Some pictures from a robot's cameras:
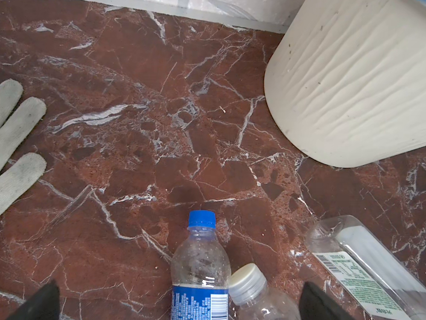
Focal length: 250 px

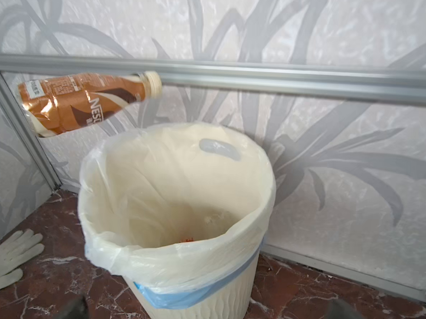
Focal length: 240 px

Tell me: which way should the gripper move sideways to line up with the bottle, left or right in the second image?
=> Left.
